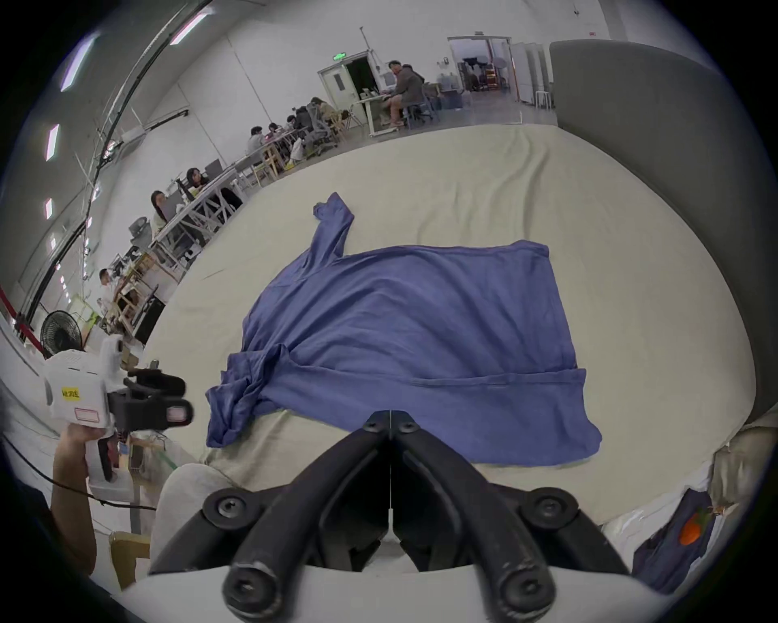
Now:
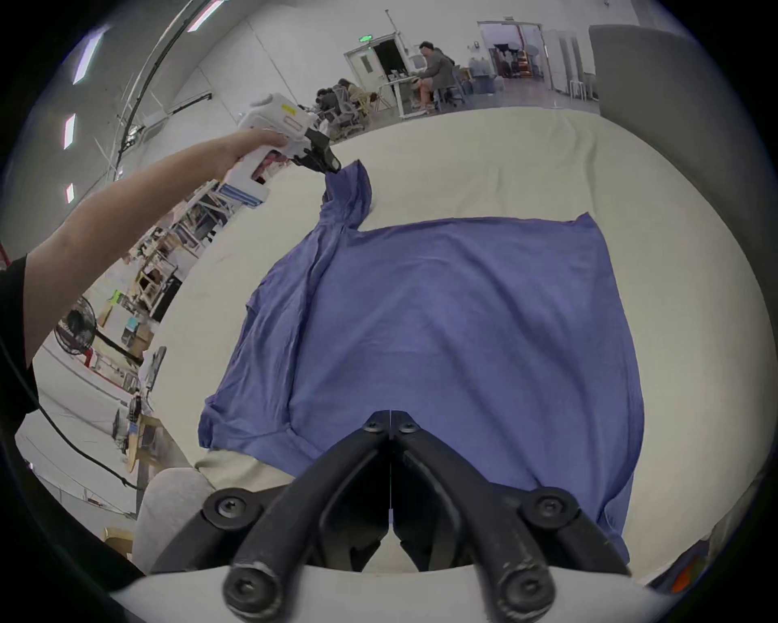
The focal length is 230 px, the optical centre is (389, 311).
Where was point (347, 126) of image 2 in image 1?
[320, 144]
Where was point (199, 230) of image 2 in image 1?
[176, 249]
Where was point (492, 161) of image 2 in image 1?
[451, 182]
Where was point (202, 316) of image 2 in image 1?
[196, 330]
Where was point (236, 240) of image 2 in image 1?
[222, 258]
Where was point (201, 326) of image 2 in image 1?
[195, 338]
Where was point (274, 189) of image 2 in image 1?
[253, 208]
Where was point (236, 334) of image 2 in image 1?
[233, 341]
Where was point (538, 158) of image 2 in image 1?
[492, 176]
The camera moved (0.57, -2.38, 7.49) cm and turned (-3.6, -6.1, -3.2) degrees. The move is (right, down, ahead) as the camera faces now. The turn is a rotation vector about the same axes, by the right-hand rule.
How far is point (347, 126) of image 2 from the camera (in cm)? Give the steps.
In image 1: (320, 144)
Lens distortion: too large to triangulate
Depth ≈ 352.5 cm
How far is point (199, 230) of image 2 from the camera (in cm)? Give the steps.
In image 1: (176, 249)
Lens distortion: too large to triangulate
Depth ≈ 193.4 cm
